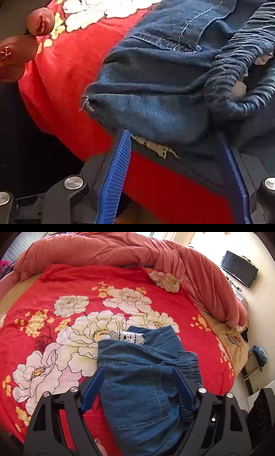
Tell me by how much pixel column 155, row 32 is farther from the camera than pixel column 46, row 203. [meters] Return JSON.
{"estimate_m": 0.084}
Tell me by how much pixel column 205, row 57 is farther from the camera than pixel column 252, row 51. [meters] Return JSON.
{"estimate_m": 0.020}
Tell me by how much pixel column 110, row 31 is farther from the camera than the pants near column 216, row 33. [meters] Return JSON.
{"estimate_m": 0.108}
